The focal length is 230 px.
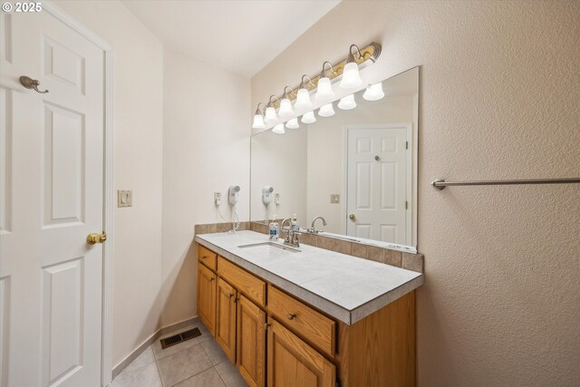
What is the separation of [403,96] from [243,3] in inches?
47.4

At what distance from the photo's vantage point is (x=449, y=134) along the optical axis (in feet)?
3.33

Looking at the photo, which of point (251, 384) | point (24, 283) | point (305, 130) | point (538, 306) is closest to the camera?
point (538, 306)

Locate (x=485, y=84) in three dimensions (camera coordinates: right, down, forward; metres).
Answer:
(0.79, -0.44, 0.91)

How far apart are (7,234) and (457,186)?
194 cm

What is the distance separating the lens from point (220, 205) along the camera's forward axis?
2209 mm

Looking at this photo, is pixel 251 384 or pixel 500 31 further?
pixel 251 384

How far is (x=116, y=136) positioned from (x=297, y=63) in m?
1.42

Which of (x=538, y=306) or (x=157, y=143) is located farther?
(x=157, y=143)

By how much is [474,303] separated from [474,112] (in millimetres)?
788

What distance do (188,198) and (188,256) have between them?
530 millimetres

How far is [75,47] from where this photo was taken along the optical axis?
3.93ft

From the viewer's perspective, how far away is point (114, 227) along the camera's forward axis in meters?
1.46

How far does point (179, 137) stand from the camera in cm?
197

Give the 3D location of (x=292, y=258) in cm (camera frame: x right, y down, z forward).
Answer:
(1, 39, 135)

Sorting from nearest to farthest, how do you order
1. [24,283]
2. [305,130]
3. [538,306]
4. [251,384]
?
[538,306] → [24,283] → [251,384] → [305,130]

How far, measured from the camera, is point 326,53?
5.18 ft

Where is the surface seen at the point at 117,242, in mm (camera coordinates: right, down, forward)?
(-1134, 321, 1483)

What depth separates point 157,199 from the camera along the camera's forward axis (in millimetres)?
1808

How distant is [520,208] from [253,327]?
1.31 m

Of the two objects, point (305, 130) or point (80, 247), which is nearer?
point (80, 247)

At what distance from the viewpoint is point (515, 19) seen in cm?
84

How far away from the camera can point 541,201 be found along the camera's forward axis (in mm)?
797
